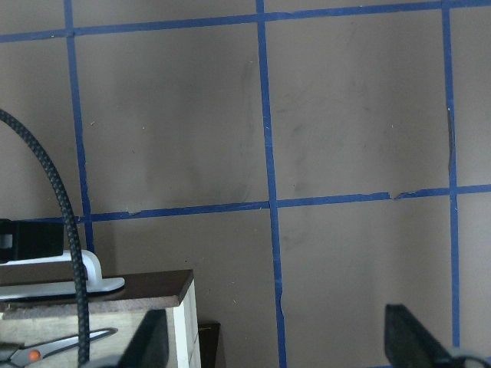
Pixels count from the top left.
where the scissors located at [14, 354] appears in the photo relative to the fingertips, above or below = below
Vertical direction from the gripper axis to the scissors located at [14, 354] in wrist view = down
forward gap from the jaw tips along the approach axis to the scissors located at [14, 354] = 16.9cm
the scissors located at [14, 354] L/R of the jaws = left
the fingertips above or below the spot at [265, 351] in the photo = above
